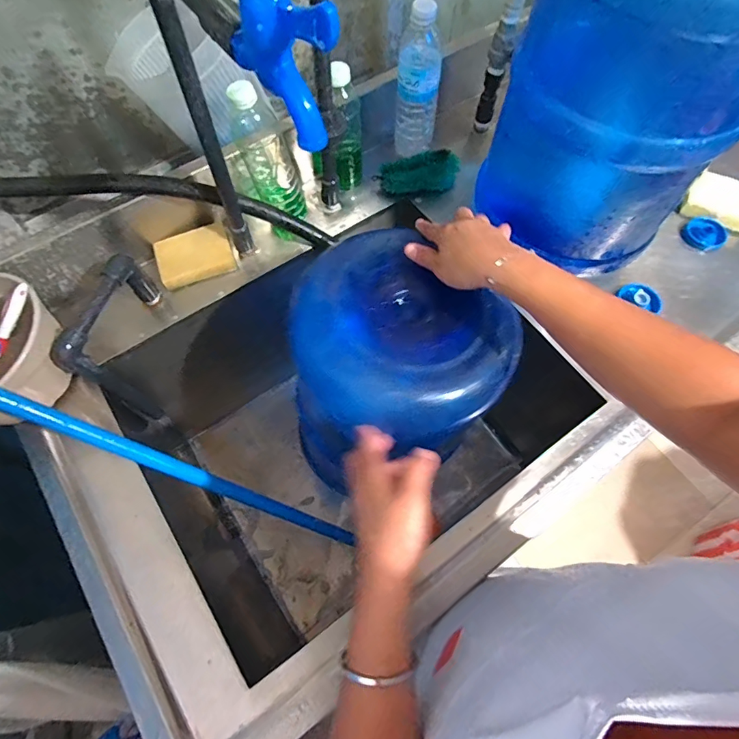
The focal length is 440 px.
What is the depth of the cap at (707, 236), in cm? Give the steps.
Edge pixels: (679, 234), (729, 234)
True span parallel to the image plane ≈ 7.5 cm
Apparent span = 729 - 679 = 50 px
Distance from the camera = focal length * true span / apparent span = 440 * 7.5 / 50 = 66.0 cm
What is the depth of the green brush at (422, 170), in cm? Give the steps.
Edge pixels: (373, 178), (459, 168)
True span parallel to the image plane ≈ 13.6 cm
Apparent span = sqrt((459 - 373)^2 + (178 - 168)^2) = 87 px
Distance from the camera = focal length * true span / apparent span = 440 * 13.6 / 87 = 68.8 cm
